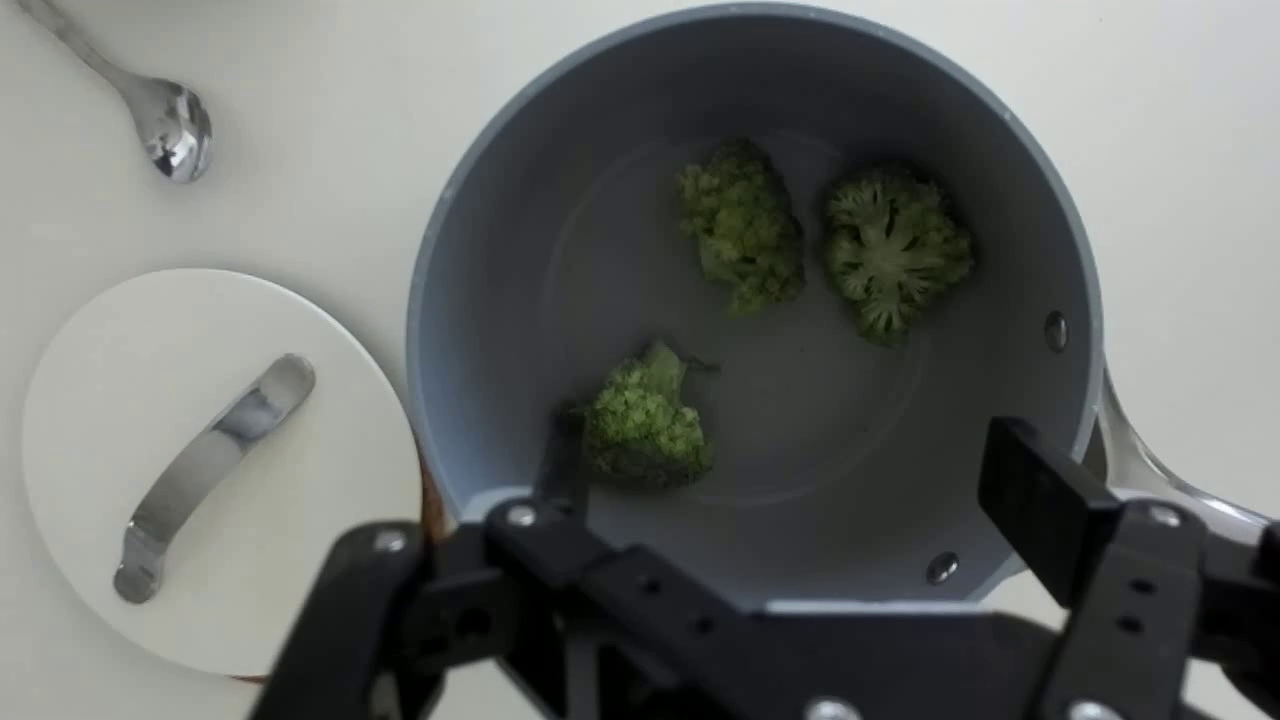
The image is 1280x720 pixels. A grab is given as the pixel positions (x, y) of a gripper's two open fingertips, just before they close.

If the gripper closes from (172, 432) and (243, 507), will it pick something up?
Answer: Yes

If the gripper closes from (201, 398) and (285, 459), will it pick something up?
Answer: Yes

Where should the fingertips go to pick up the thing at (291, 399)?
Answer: [[170, 440], [244, 502]]

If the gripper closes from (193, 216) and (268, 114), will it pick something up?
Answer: No

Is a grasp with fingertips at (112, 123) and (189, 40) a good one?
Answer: No

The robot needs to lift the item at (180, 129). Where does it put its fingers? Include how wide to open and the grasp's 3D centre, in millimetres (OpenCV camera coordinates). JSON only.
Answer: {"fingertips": [[145, 162], [224, 82]], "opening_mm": 53, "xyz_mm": [-204, -106, 325]}

